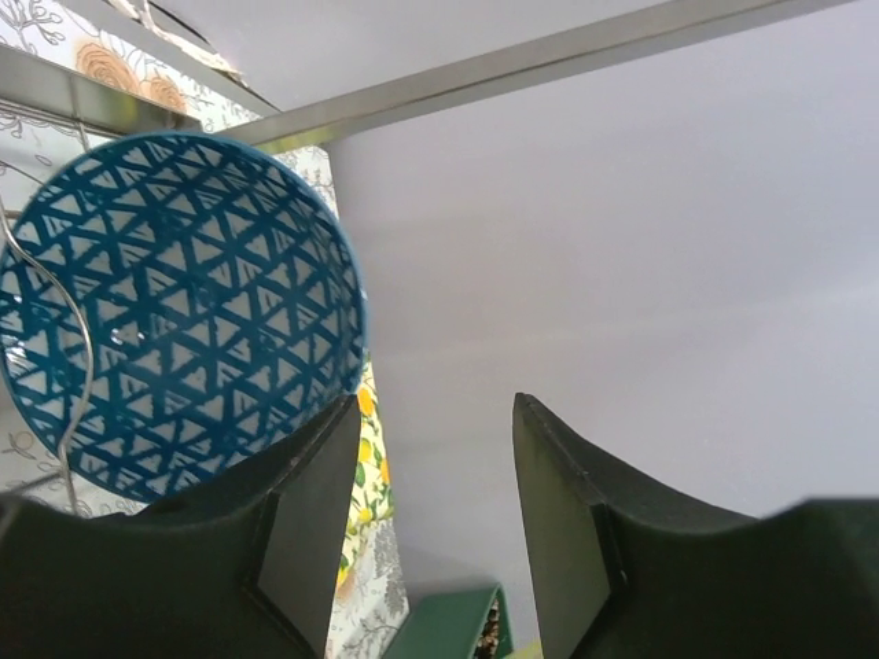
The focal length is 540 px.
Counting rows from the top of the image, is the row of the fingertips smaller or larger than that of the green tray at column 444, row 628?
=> smaller
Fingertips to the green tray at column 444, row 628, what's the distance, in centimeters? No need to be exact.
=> 40 cm
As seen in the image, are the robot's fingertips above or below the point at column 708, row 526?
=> above
